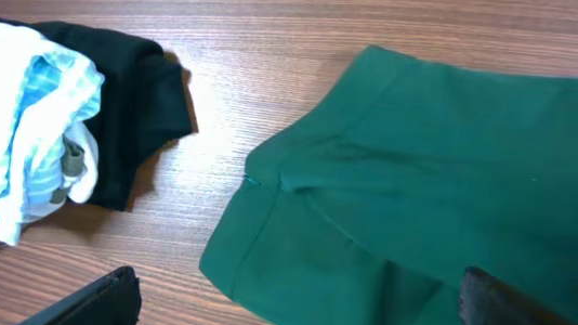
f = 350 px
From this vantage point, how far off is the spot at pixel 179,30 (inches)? roughly 14.0 in
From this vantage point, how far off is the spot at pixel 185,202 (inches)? roughly 13.5 in
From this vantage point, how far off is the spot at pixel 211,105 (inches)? roughly 13.6 in
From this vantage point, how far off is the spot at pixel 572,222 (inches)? roughly 10.5 in
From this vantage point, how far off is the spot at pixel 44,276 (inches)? roughly 14.0 in
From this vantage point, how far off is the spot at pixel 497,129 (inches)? roughly 11.2 in
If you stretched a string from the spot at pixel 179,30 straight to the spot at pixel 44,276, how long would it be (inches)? roughly 11.0 in
